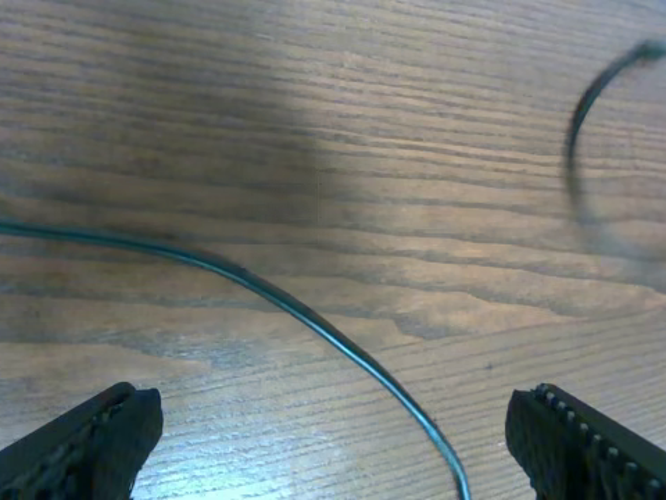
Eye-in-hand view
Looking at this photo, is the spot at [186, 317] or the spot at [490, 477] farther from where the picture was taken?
the spot at [490, 477]
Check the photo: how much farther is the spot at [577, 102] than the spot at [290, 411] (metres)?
approximately 0.088 m
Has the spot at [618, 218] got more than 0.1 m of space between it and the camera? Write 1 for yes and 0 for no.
1
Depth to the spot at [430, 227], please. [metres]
approximately 0.212 m
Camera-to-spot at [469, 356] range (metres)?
approximately 0.211 m
